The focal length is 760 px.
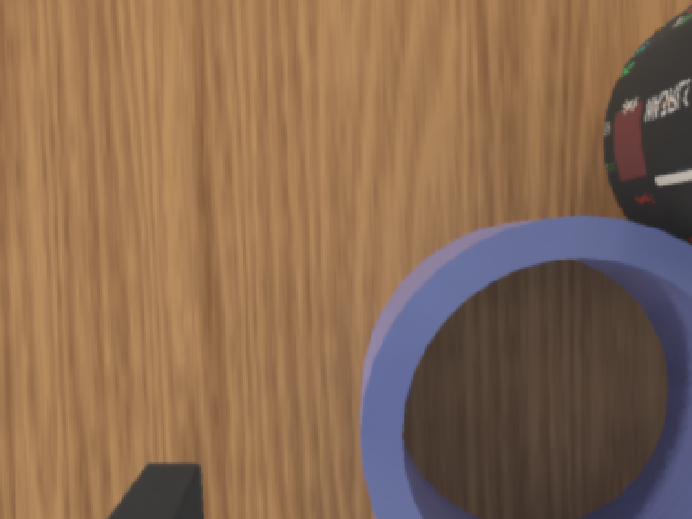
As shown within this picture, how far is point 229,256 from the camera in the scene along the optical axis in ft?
0.69

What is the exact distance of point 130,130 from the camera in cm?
21.0

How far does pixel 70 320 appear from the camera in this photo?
21.2 centimetres

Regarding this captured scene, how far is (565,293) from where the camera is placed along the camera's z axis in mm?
208

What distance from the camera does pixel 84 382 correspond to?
212 millimetres

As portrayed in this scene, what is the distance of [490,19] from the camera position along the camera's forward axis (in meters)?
0.21

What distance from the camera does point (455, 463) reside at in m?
0.21

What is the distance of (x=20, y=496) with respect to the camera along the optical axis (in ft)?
0.70

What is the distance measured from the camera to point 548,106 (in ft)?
0.68
